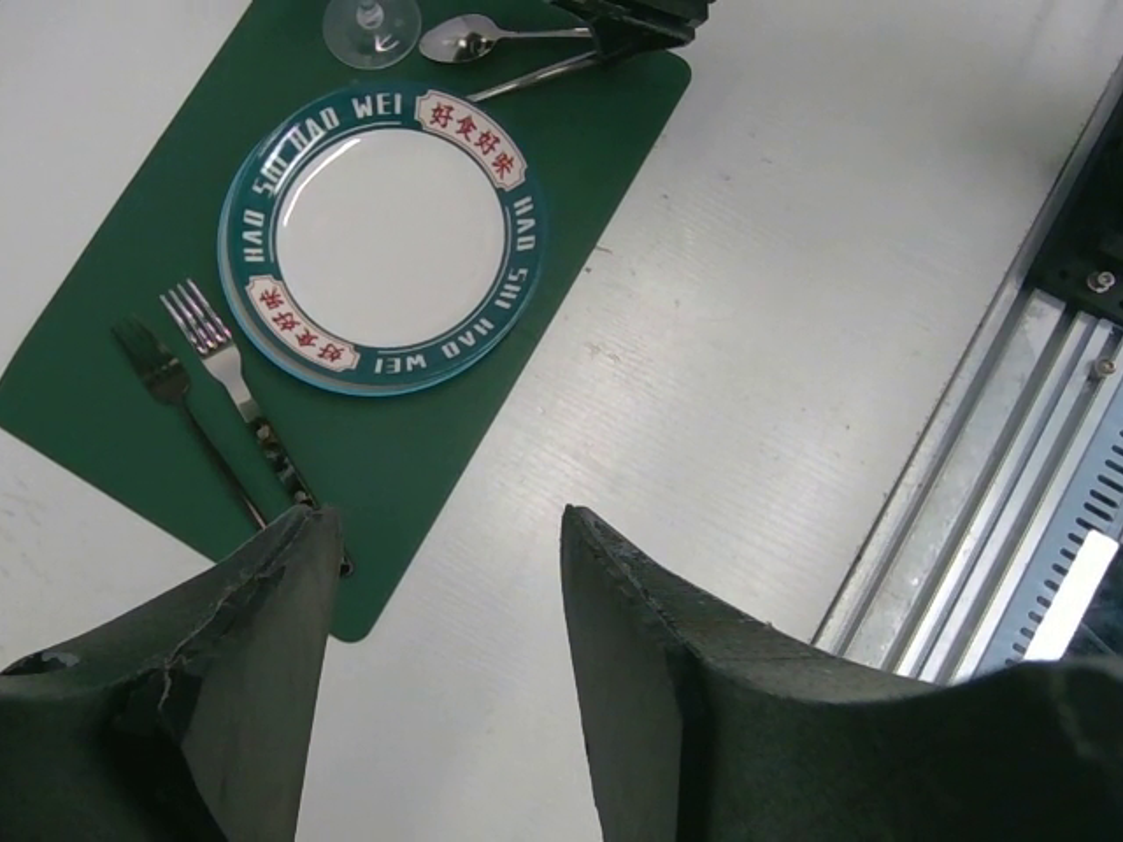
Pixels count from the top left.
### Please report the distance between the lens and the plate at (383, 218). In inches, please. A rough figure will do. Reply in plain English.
The depth of the plate at (383, 218) is 19 in.

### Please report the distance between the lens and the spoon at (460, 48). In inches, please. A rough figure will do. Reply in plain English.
The depth of the spoon at (460, 48) is 20 in.

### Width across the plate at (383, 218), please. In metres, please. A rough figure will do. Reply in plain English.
The span of the plate at (383, 218) from edge to edge is 0.21 m.

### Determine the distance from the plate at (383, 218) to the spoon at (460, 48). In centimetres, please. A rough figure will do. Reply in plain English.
distance from the plate at (383, 218) to the spoon at (460, 48) is roughly 13 cm

